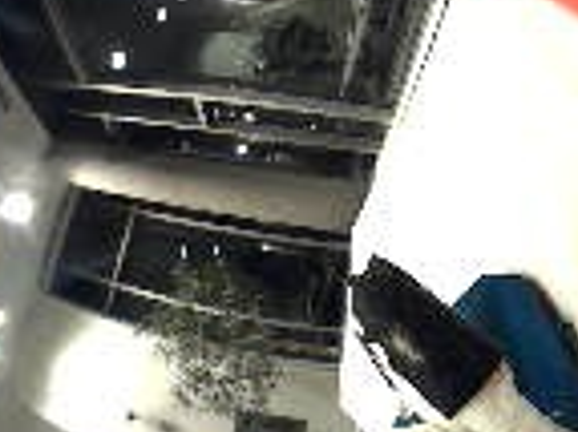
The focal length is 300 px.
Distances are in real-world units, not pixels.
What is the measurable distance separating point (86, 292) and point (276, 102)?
374.4 centimetres

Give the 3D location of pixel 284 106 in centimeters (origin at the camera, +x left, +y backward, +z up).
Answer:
(4.8, -259.2, 95.3)

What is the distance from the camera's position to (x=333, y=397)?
3.18m

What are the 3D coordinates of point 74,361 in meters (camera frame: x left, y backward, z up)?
(2.573, -3.169, -1.847)

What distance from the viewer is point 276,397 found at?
125.36 inches

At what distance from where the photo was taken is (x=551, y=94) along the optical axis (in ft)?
0.83

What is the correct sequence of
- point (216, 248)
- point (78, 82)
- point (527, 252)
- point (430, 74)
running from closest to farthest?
1. point (527, 252)
2. point (430, 74)
3. point (78, 82)
4. point (216, 248)

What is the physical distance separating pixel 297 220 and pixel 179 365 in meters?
1.78

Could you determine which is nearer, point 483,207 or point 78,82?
point 483,207

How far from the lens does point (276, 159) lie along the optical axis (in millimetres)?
4027

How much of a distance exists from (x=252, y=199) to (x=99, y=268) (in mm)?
2669

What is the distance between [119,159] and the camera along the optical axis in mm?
3298

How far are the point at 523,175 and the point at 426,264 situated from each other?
35.1 centimetres

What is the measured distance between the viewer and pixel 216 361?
239.0 cm

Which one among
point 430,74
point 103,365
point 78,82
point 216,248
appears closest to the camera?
point 430,74

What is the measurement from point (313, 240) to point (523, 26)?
3.79 metres

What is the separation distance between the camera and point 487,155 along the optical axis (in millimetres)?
411

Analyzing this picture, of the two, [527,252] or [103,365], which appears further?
[103,365]

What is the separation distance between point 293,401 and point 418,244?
10.394ft

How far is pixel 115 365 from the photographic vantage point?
3.21 meters

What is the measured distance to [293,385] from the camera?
327.0 centimetres

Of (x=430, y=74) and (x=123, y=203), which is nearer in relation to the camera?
(x=430, y=74)

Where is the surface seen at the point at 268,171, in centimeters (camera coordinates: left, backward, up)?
(22.1, -326.4, 46.6)
